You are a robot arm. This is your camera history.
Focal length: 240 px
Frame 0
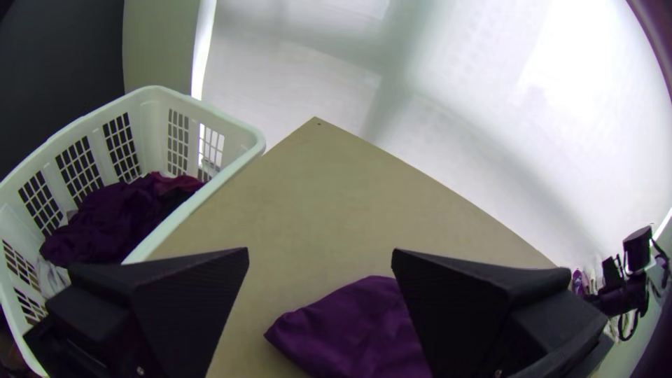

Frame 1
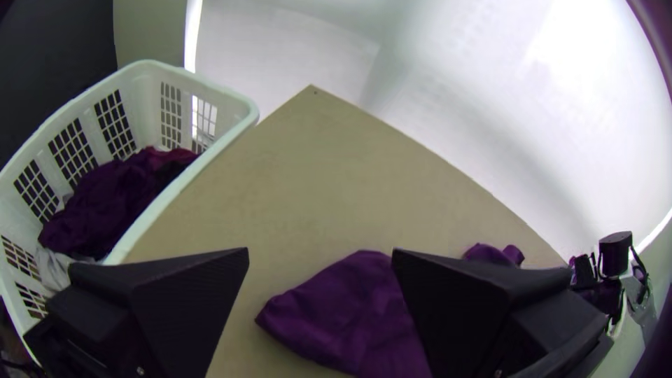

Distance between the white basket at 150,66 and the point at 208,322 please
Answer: 61.9 cm
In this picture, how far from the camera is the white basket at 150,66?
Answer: 41.6 cm
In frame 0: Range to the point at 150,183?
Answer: 50.4 cm
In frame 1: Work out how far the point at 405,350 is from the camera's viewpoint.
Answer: 20.7 cm
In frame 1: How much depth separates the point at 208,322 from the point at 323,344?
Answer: 10.9 cm
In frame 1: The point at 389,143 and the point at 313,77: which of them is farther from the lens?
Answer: the point at 313,77
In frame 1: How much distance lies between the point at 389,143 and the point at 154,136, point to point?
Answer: 60.4 cm
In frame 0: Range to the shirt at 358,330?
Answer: 19.3 cm
